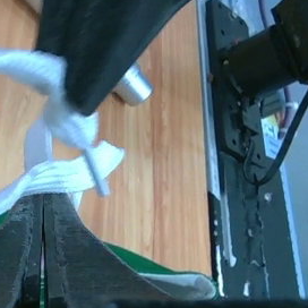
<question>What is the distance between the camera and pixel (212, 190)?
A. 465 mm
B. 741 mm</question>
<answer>A.</answer>
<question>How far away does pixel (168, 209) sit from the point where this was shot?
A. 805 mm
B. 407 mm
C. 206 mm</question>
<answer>B.</answer>
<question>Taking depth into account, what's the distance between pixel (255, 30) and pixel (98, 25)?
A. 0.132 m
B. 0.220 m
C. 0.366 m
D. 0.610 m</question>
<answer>D.</answer>
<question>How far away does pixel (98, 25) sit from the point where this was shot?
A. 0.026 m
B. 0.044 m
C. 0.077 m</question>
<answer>C.</answer>
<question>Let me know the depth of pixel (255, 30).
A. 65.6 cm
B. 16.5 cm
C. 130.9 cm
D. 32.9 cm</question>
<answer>A.</answer>
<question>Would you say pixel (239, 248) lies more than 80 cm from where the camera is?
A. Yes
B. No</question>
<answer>B.</answer>
